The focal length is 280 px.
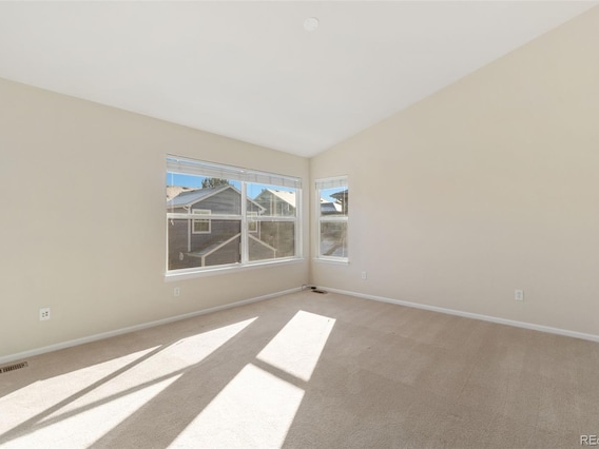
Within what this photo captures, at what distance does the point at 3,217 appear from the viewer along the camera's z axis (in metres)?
2.54

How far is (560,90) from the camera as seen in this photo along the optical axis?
2.91 meters

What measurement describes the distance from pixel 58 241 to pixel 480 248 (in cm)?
458

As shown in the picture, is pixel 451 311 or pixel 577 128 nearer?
pixel 577 128

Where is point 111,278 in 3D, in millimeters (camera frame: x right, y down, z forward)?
(-1983, 576, 3091)

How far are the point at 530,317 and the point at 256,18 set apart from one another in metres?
4.09

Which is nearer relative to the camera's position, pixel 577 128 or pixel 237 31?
pixel 237 31

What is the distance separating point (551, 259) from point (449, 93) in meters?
2.33

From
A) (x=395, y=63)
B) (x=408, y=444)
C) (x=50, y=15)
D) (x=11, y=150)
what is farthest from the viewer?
(x=395, y=63)

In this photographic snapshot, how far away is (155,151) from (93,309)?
1.82m

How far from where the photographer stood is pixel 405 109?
4028mm

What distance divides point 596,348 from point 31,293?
5283 mm

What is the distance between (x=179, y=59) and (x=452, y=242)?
3.68 meters

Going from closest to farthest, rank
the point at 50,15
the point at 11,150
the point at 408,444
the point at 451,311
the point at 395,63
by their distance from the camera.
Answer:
the point at 408,444, the point at 50,15, the point at 11,150, the point at 395,63, the point at 451,311

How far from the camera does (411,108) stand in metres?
3.97

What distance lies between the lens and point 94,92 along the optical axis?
9.29ft

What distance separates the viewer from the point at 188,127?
3656mm

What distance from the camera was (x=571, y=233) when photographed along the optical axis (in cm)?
287

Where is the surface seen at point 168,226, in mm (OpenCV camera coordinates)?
(-1602, 20, 3555)

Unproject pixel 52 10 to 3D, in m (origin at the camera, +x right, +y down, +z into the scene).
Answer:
(-1.67, -1.46, 2.00)

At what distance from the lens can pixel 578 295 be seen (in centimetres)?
284

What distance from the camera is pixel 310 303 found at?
167 inches

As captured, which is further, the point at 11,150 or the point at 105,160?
the point at 105,160
